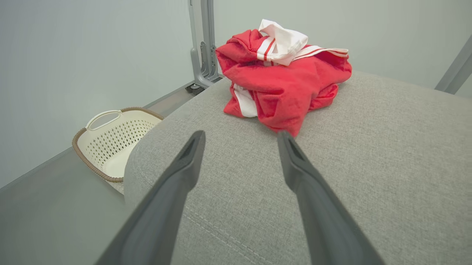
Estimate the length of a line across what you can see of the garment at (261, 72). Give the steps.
True span ≈ 19.0 cm
Opposite edges: (216, 55), (332, 99)
Span in the image = √((332 − 216)² + (99 − 55)²) = 124 px
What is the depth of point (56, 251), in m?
0.415
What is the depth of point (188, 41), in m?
0.884
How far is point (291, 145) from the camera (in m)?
0.092
